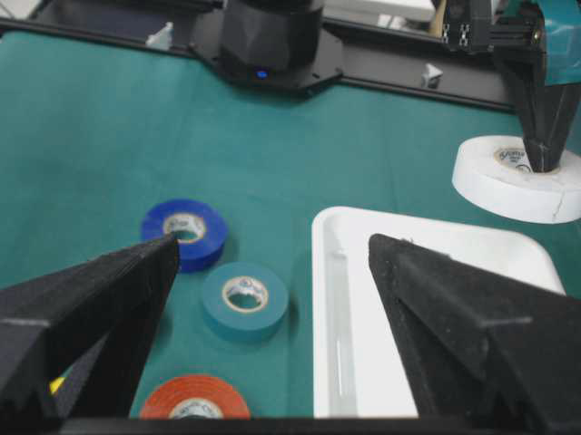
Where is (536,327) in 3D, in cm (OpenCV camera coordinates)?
(3.6, 1.5, 8.5)

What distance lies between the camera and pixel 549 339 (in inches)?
3.22

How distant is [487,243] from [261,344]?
23.3 centimetres

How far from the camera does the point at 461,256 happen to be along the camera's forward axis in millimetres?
544

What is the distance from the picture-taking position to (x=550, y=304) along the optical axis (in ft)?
0.307

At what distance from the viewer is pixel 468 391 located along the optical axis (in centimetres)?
11.7

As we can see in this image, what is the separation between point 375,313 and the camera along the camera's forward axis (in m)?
0.496

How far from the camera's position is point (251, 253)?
52.1cm

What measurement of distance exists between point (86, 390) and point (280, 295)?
35.5 centimetres

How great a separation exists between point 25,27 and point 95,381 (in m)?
0.716

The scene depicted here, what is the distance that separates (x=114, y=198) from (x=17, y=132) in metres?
0.133

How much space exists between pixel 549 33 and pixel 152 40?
507 millimetres

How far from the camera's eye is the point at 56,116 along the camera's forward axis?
2.003 ft

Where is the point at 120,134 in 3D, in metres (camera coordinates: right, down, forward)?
(-0.172, -0.095, 0.608)

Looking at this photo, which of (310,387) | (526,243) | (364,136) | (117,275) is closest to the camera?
(117,275)

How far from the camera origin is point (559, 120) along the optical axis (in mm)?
391

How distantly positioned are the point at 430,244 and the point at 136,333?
44.0 centimetres

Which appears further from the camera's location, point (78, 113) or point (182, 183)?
point (78, 113)

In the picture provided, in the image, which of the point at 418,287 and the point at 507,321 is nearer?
the point at 507,321

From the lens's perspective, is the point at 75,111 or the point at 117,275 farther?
the point at 75,111

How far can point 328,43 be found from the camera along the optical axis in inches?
31.23

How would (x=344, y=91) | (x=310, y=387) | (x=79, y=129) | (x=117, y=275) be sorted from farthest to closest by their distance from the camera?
(x=344, y=91)
(x=79, y=129)
(x=310, y=387)
(x=117, y=275)

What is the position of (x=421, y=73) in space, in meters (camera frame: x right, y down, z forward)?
(0.190, -0.215, 0.825)
